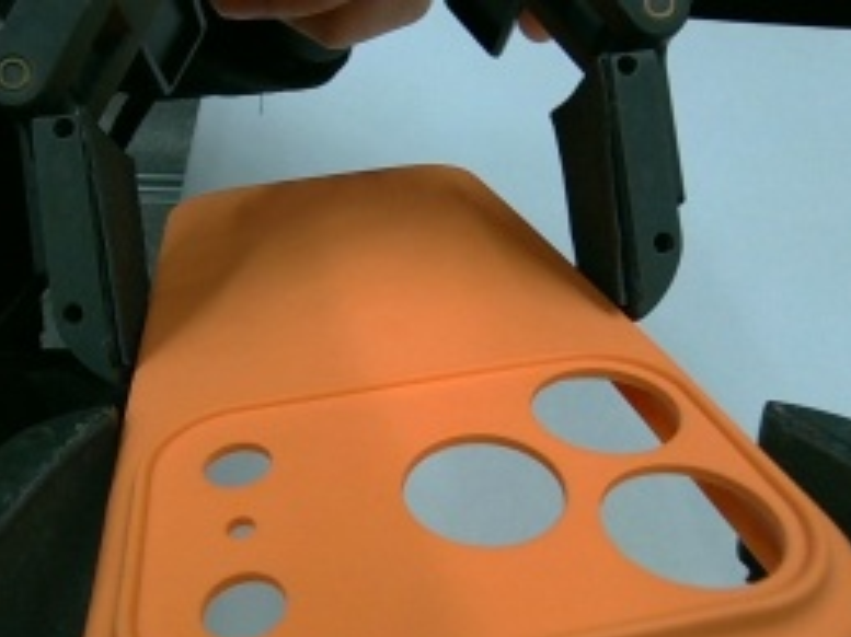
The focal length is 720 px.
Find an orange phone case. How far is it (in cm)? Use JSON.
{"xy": [372, 316], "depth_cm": 10.0}
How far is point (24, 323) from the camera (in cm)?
46.7
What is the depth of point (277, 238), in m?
0.132
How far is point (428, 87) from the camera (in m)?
0.406
